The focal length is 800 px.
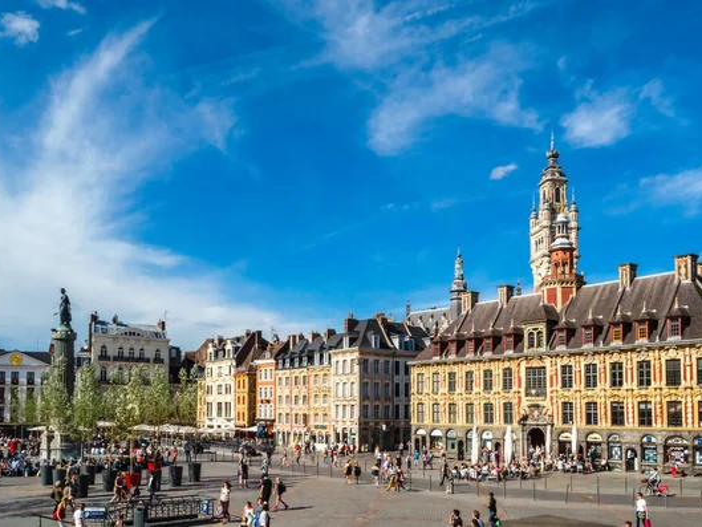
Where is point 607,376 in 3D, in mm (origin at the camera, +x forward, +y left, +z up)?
(54353, -17520, -7718)

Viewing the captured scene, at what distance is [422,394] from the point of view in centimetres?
6841

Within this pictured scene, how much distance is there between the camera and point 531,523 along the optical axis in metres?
29.0

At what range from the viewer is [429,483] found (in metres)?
43.8

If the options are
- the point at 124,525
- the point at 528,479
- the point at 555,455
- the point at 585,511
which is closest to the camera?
the point at 124,525

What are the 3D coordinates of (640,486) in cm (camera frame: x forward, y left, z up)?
(4186, -1525, -1175)

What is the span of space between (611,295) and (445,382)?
627 inches

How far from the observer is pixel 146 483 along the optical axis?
43305 mm

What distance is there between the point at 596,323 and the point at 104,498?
34.9 m

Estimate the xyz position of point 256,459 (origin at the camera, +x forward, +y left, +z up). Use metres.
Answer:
(62.15, 7.31, -15.26)

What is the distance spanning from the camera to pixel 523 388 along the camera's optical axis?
59.6m

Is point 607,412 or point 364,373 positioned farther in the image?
point 364,373

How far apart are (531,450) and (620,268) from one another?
1473 cm

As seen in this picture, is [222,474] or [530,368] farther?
[530,368]

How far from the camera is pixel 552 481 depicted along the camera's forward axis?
1793 inches

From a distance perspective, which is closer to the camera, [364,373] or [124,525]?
[124,525]

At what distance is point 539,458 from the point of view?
5365 centimetres

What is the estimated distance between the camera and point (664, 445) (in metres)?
50.2

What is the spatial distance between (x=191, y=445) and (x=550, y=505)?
39.6 m

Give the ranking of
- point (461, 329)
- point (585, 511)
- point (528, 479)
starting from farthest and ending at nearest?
point (461, 329) > point (528, 479) > point (585, 511)

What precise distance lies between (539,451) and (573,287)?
1298 centimetres

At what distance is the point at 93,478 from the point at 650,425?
34.1 metres

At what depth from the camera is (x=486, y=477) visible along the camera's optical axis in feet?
150
